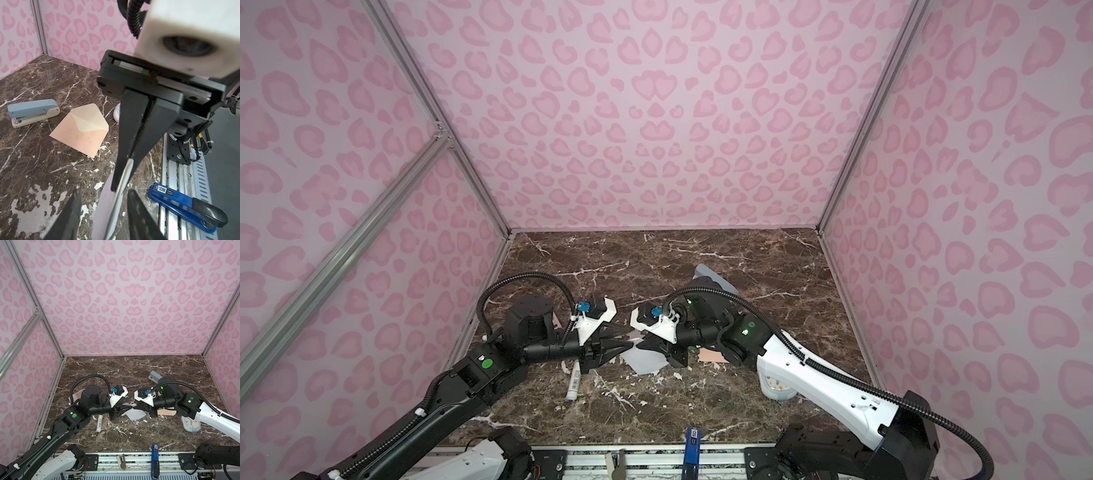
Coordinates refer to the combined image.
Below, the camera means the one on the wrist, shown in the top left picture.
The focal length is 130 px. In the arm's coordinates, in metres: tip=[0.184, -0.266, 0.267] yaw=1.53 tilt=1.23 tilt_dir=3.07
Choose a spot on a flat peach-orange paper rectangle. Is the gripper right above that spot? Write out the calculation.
Flat peach-orange paper rectangle: at (80, 133)
Going straight down, the gripper lands at: (90, 237)
Error right in the image: about -0.046 m
Error up in the image: about 0.251 m
Image right, in the arm's axes = (cos(yaw), sin(yaw)) = (cos(1.53), sin(1.53)) = (0.041, 0.999)
Image up, in the arm's axes = (-sin(yaw), cos(yaw)) = (-0.999, 0.041)
Move = error right * image right + error up * image up = -0.046 * (0.041, 0.999) + 0.251 * (-0.999, 0.041) = (-0.253, -0.036) m
New position = tip + move = (0.184, -0.266) + (-0.253, -0.036) = (-0.069, -0.302) m
Distance to move = sqrt((-0.253)^2 + (-0.036)^2) = 0.256 m
Lined up (within 0.02 m)? 0.256 >= 0.02, so no
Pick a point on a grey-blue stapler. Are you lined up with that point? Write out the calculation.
Grey-blue stapler: at (33, 112)
Going straight down, the gripper lands at: (90, 237)
Error right in the image: about -0.201 m
Error up in the image: about 0.285 m
Image right, in the arm's axes = (cos(yaw), sin(yaw)) = (cos(1.53), sin(1.53)) = (0.041, 0.999)
Image up, in the arm's axes = (-sin(yaw), cos(yaw)) = (-0.999, 0.041)
Move = error right * image right + error up * image up = -0.201 * (0.041, 0.999) + 0.285 * (-0.999, 0.041) = (-0.293, -0.189) m
New position = tip + move = (0.184, -0.266) + (-0.293, -0.189) = (-0.109, -0.455) m
Distance to move = sqrt((-0.293)^2 + (-0.189)^2) = 0.349 m
Lined up (within 0.02 m)? 0.349 >= 0.02, so no
